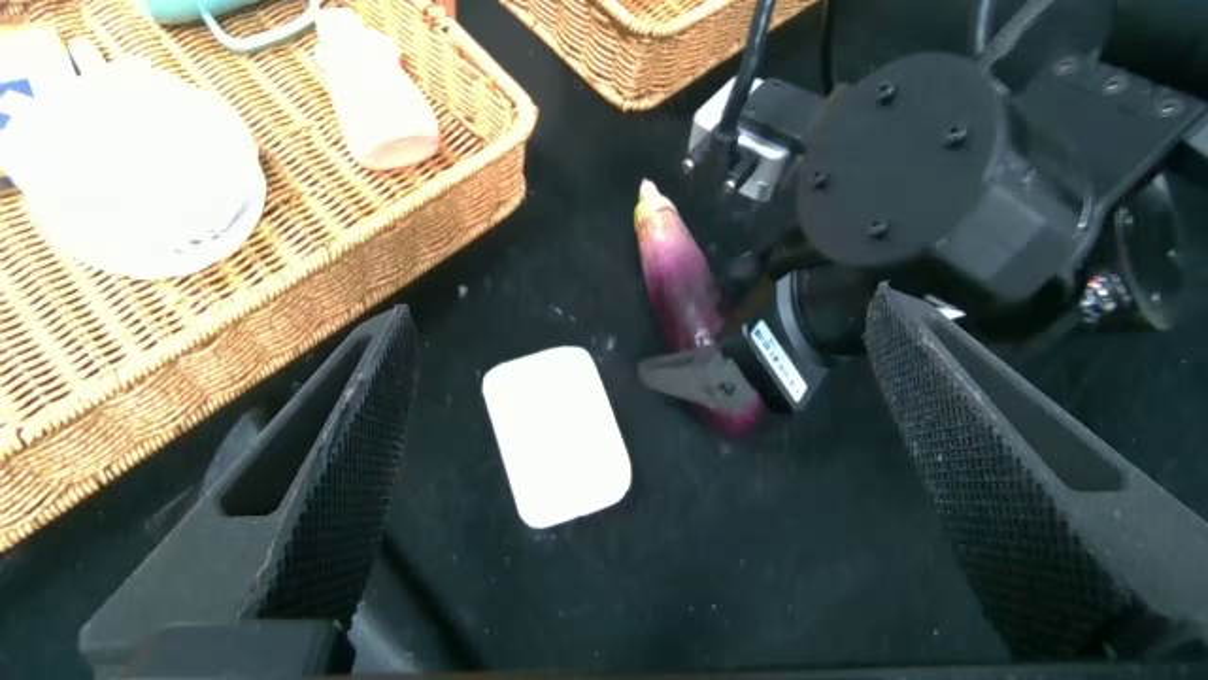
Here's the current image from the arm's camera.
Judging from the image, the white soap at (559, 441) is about 3.3 inches long.
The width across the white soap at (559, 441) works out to 2.3 inches.
